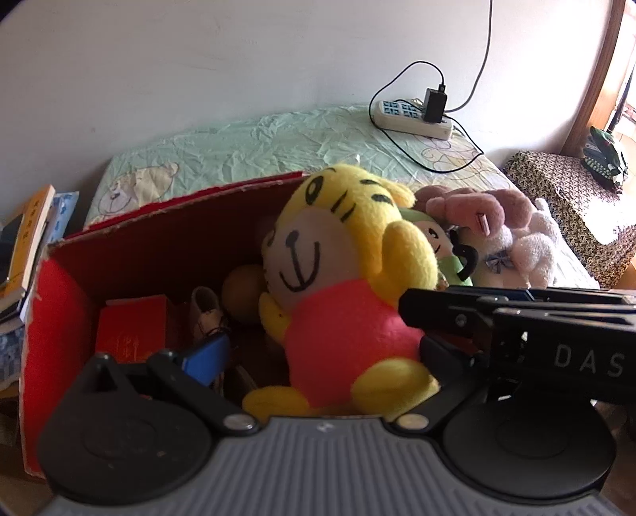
Q: Determine whether point 482,181 is located at a distance greater than 70 cm from the camera.
A: Nope
Q: Distance of point 491,103 relative to point 110,197 in centimetres?
A: 102
Q: Has point 383,262 got more than 30 cm of space between it and the camera?
A: Nope
